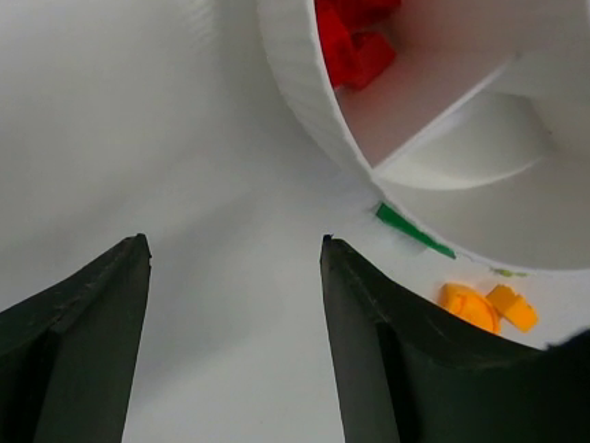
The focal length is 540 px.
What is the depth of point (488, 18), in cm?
12.0
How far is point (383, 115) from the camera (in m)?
0.135
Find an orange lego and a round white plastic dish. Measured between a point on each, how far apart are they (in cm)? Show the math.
Orange lego: pixel (512, 306), depth ≈ 23.5 cm
Round white plastic dish: pixel (533, 172), depth ≈ 19.9 cm
Offset in the image plane ≈ 5.9 cm
Depth offset = 23.5 - 19.9 = 3.6 cm
Distance = sqrt(offset in the image plane^2 + depth offset^2) = sqrt(5.9^2 + 3.6^2) = 6.9 cm
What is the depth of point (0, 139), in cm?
19.4
